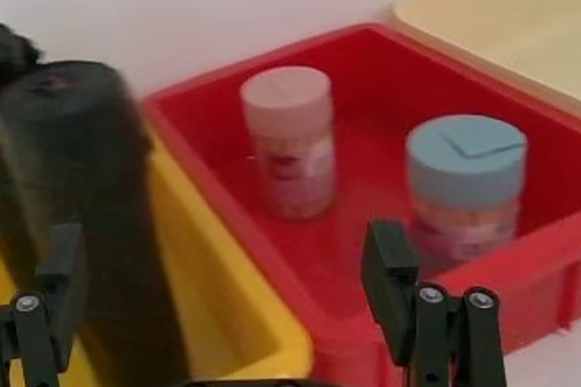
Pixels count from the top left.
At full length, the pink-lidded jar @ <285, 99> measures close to 93mm.
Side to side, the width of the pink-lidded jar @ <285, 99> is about 47mm.
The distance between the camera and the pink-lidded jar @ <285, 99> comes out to 373mm.
